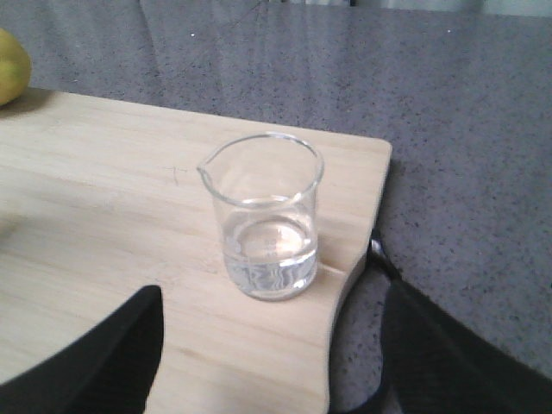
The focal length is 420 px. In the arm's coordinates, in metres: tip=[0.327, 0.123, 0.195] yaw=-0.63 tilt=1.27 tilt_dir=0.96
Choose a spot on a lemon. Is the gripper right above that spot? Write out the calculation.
Lemon: at (14, 58)
Where the gripper would land: (295, 411)
Error right in the image ≈ -0.195 m
Error up in the image ≈ 0.247 m
Image right, in the arm's axes = (cos(yaw), sin(yaw)) = (cos(-0.63), sin(-0.63)) = (0.808, -0.589)
Image up, in the arm's axes = (-sin(yaw), cos(yaw)) = (0.589, 0.808)
Move = error right × image right + error up × image up = -0.195 × (0.808, -0.589) + 0.247 × (0.589, 0.808) = (-0.012, 0.314) m
Target = tip + move = (0.327, 0.123) + (-0.012, 0.314) = (0.315, 0.437) m
Length of the move = √((-0.012)² + 0.314²) = 0.314 m
Lined up (within 0.02 m)? 0.314 ≥ 0.02, so no
